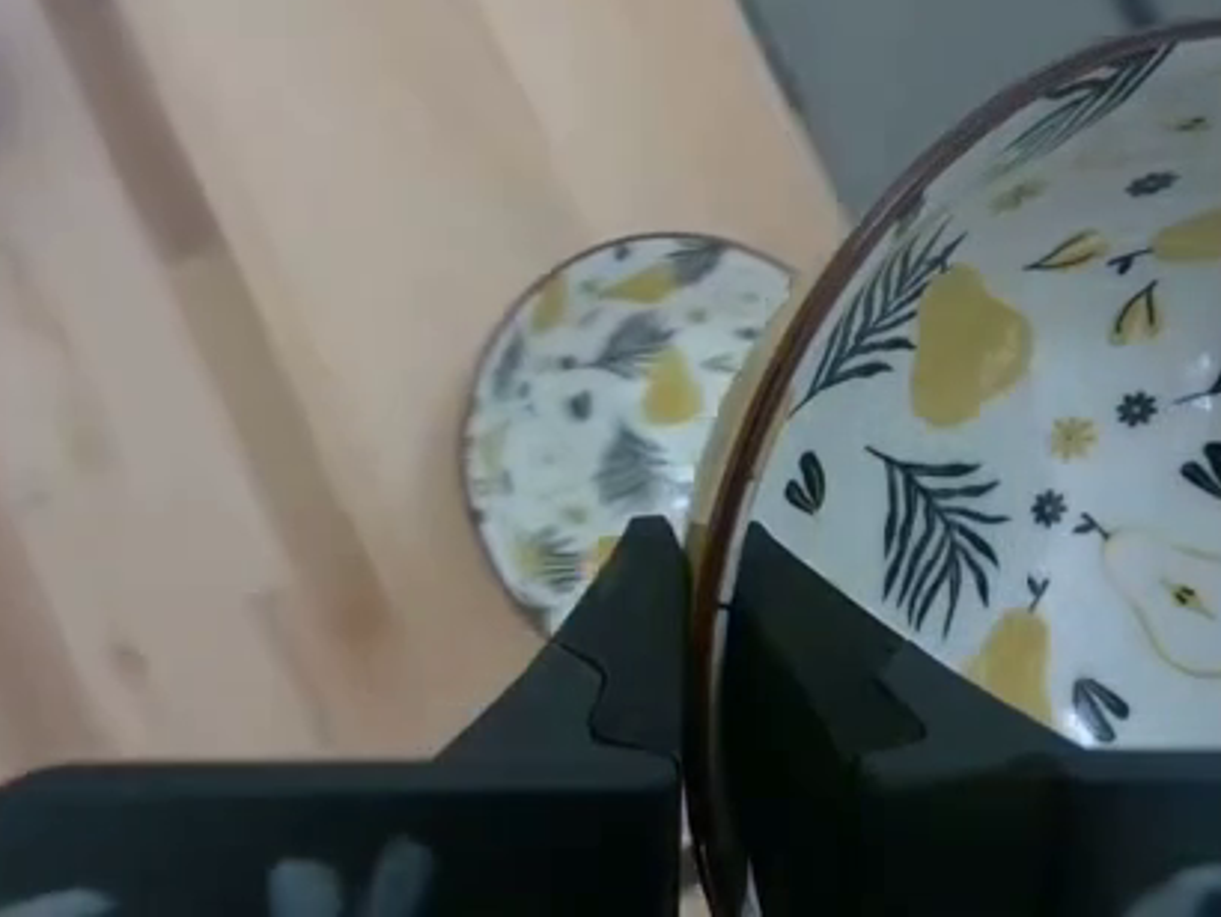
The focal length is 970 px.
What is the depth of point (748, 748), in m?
0.08
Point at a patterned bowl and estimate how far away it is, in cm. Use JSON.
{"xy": [620, 337], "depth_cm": 26.3}
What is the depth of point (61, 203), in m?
0.42
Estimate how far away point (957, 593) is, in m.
0.14
